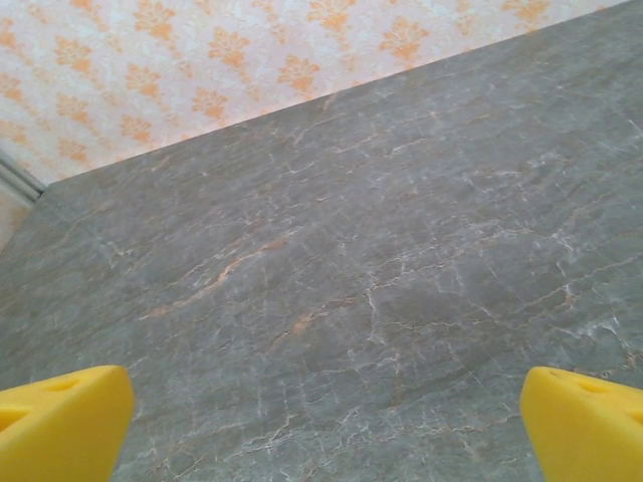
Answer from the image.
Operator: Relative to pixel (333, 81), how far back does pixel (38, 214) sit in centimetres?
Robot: 12.0 cm
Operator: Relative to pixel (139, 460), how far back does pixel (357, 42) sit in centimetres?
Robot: 18.5 cm
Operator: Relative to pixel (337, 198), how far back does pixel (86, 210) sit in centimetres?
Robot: 19.0 cm
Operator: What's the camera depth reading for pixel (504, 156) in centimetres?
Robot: 35.2 cm
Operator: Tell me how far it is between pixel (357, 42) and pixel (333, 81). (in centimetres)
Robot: 6.1 cm
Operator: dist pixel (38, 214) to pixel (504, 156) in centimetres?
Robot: 70.6 cm
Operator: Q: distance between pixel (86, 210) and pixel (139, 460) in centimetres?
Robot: 42.0 cm
